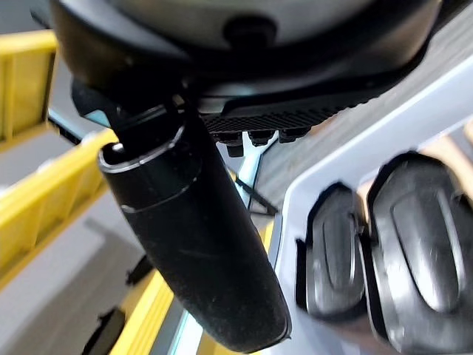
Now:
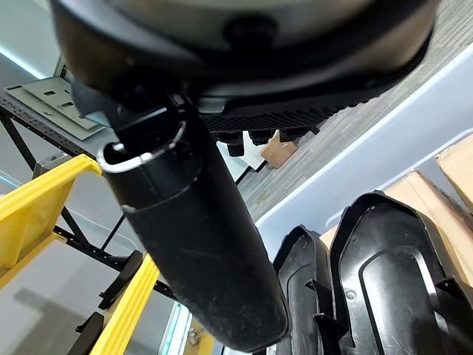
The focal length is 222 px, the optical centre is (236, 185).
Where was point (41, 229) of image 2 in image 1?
hidden
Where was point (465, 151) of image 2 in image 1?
out of view
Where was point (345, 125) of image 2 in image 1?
[391, 96]
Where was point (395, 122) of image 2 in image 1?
[436, 102]
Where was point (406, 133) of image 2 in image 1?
[444, 112]
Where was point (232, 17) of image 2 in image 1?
on the gripper
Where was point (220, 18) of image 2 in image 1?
on the gripper
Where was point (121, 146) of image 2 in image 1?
on the gripper
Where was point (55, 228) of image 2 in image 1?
hidden
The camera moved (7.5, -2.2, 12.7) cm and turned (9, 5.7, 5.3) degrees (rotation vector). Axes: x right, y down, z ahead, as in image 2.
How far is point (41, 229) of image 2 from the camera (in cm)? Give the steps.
Same point in image 1: hidden, so can't triangulate
Estimated depth ≈ 82.6 cm
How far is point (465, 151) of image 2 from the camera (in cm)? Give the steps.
Same point in image 1: out of view, so can't triangulate
Estimated depth ≈ 23.0 cm
